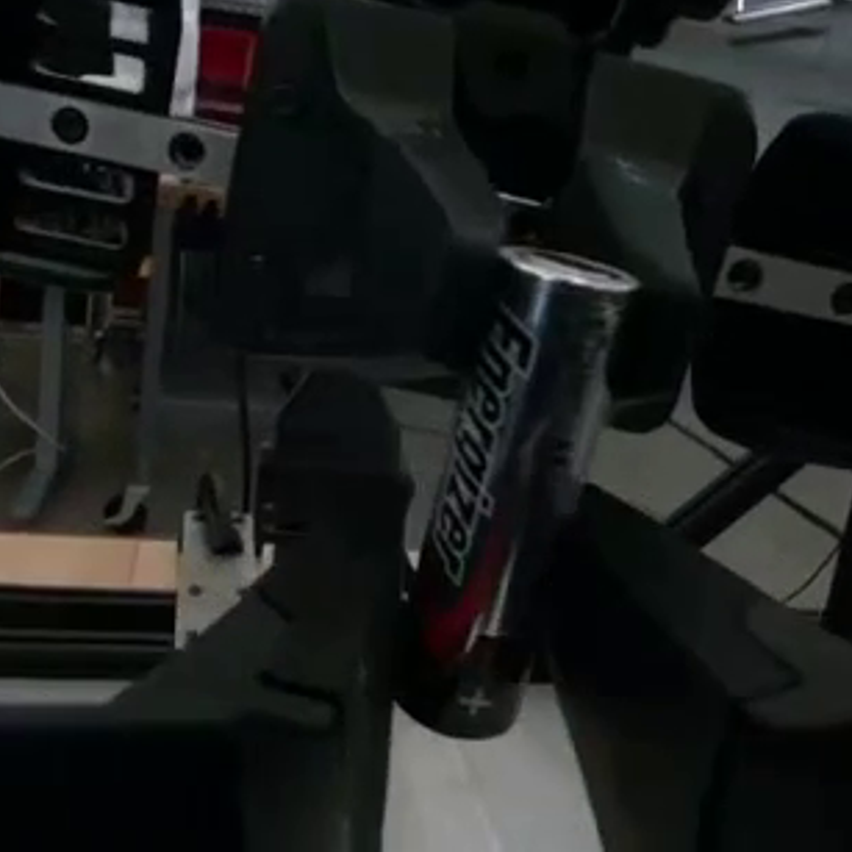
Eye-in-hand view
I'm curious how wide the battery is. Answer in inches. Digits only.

0.5

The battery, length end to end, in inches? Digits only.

2.0

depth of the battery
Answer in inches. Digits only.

3.3

